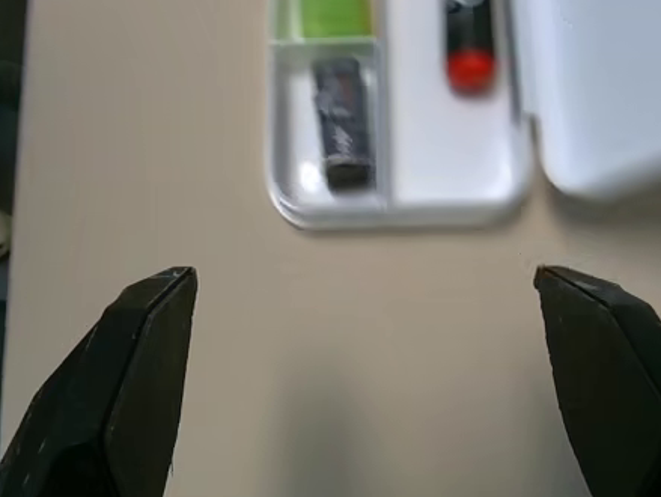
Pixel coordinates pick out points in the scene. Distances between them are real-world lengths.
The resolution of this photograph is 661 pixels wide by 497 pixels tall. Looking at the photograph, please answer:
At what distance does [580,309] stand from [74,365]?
0.273 ft

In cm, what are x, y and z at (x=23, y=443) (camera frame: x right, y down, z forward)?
(-4.0, 2.5, 7.5)

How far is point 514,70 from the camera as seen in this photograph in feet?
0.675

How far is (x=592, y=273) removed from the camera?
7.57 inches

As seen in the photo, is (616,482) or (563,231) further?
(563,231)

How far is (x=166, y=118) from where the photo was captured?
8.25 inches

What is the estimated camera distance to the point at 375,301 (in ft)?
0.632

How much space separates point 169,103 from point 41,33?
58 millimetres

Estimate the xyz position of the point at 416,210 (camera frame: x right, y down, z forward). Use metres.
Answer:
(0.028, -0.013, 0.195)

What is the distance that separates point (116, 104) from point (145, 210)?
4.2cm

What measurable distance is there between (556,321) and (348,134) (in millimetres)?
103

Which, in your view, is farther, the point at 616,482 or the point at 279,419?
the point at 279,419

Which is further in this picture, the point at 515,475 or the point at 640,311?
the point at 515,475

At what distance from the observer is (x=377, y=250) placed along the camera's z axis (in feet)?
0.646

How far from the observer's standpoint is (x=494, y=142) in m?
0.202

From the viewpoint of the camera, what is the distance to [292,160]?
204 mm

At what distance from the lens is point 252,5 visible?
0.219 m

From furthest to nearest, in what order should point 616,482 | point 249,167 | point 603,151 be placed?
point 249,167
point 603,151
point 616,482

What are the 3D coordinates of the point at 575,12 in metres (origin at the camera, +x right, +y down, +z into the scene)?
(0.078, -0.075, 0.190)

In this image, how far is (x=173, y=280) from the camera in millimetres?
112

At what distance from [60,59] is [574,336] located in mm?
199

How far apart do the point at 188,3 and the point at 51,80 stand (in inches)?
2.27

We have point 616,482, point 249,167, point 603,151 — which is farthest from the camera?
point 249,167
